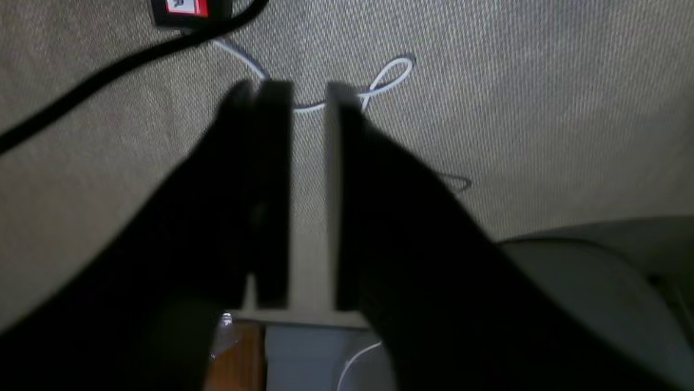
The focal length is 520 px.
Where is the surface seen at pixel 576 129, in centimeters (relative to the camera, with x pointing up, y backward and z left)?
(10.7, -86.5, -36.4)

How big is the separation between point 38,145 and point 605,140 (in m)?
0.931

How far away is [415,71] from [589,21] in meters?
0.231

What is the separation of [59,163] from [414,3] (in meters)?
0.635

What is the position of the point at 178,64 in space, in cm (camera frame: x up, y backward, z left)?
(18.6, -71.1, 24.0)

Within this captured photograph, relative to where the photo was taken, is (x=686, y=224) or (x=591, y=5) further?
(x=686, y=224)

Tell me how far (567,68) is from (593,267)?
536 mm

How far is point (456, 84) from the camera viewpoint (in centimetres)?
77.6

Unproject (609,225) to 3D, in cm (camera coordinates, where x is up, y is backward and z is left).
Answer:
(-5.8, -109.7, -52.1)

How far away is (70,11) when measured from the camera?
2.078 ft

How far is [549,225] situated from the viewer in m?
1.089

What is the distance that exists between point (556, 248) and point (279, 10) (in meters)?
0.803

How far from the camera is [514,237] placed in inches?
44.01

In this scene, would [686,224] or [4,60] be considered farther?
[686,224]

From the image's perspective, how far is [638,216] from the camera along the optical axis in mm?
1070

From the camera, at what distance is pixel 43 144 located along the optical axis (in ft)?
2.669

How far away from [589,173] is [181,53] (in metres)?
0.722

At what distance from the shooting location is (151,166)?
2.862 feet

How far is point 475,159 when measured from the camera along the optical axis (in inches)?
35.82

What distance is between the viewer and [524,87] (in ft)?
2.581

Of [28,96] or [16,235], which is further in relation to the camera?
[16,235]
